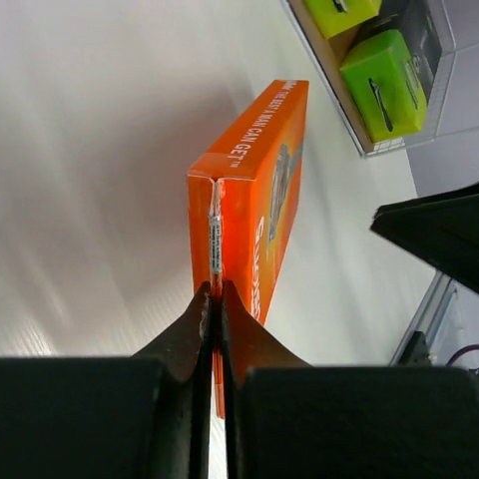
Looking at the lime-green pack located at (378, 70) and the orange pack located at (243, 184), the camera sits closer to the orange pack.
Physically, the lime-green pack located at (378, 70) is about 10.6cm in length.
Width-wise, the lime-green pack located at (378, 70) comes in at 6.8cm.
The orange pack located at (243, 184) and the lime-green pack located at (378, 70) are 33.6cm apart.
